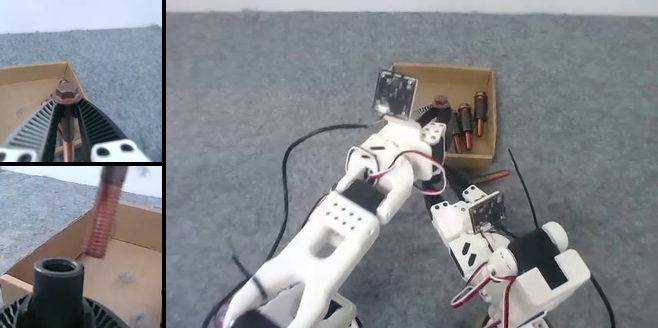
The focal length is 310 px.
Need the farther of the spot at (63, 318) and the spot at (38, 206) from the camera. It would be the spot at (38, 206).
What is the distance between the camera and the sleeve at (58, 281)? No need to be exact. 0.11 m from the camera.
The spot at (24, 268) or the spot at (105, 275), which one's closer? It's the spot at (24, 268).
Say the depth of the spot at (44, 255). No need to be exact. Around 0.24 m.
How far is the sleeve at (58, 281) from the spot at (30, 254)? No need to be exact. About 0.12 m, straight-line.
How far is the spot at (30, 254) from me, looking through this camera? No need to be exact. Roughly 0.22 m.
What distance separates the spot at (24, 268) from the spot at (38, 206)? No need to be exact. Best guess: 0.18 m.
